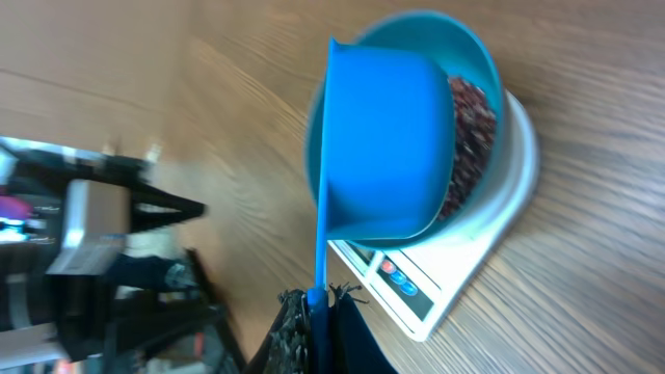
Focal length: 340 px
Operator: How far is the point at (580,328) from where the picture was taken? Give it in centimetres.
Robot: Maybe 22.7 centimetres.
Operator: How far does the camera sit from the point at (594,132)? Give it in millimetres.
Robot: Estimated at 233 millimetres.
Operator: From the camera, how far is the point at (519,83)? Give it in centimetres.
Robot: Roughly 27.3 centimetres.
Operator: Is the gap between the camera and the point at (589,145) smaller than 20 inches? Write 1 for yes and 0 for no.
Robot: 1
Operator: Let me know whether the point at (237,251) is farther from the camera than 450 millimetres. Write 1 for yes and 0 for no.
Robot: 1
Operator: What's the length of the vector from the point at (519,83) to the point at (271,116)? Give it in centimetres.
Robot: Best guess: 36.2 centimetres.
